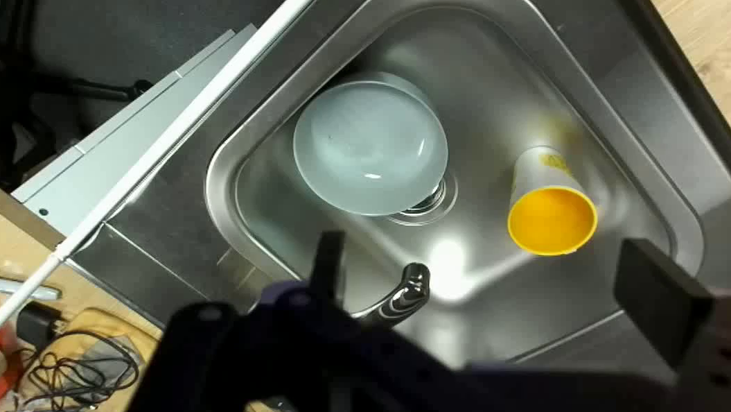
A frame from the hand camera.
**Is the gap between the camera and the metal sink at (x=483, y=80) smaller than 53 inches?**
yes

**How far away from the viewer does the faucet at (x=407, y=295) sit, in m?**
0.400

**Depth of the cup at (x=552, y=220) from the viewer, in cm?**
60.3

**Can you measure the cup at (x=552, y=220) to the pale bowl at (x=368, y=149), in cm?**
23.9

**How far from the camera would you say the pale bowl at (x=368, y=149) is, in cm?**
63.9

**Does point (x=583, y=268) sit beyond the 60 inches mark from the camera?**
no

